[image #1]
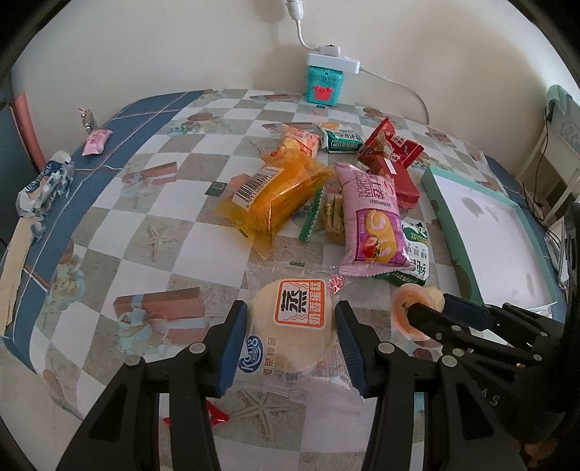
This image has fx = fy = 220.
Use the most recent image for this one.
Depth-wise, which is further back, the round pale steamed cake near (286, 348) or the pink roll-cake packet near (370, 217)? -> pink roll-cake packet
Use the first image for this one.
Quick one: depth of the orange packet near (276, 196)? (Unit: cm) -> 18.8
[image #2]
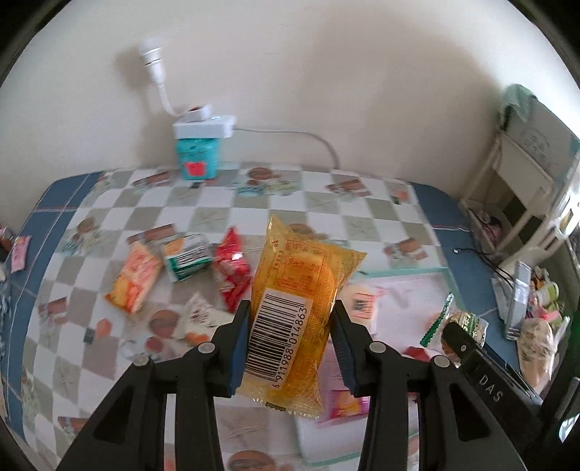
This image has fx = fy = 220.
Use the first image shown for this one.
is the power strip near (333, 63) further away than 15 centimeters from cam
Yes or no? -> yes
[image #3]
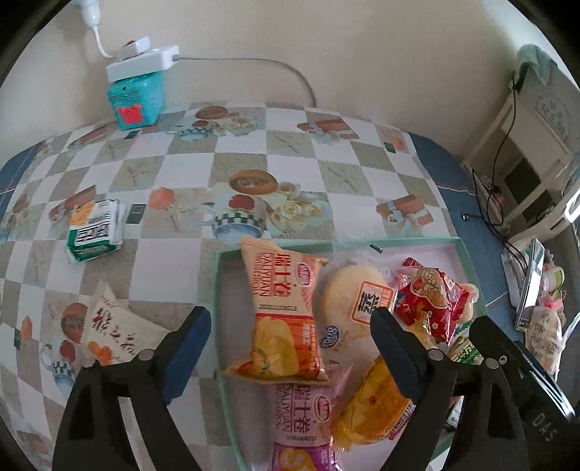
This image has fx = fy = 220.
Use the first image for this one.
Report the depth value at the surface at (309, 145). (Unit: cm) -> 26.6
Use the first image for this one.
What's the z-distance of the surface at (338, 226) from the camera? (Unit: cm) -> 20.5
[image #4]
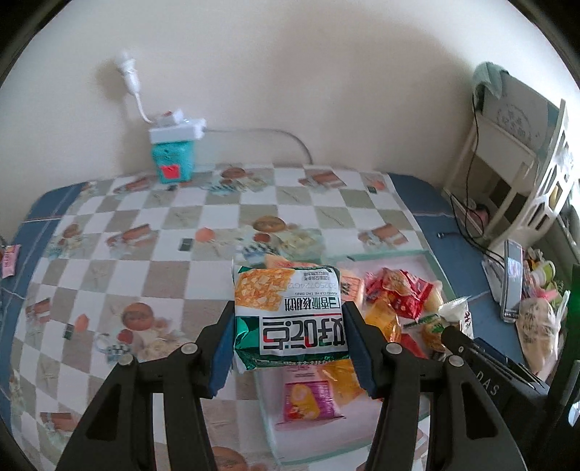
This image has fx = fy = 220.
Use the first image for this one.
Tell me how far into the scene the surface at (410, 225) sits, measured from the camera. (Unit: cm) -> 20.3
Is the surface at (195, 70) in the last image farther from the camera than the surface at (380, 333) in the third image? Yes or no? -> yes
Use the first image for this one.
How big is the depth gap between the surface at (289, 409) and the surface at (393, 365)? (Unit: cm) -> 6.6
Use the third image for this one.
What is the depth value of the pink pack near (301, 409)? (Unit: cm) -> 11.3
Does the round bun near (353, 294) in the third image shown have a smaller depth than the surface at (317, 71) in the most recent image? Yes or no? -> yes
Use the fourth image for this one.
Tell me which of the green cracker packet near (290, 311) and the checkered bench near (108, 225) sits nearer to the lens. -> green cracker packet
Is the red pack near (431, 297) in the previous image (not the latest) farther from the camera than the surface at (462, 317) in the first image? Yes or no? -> yes
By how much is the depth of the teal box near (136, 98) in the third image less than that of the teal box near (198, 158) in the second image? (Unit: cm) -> 16.5
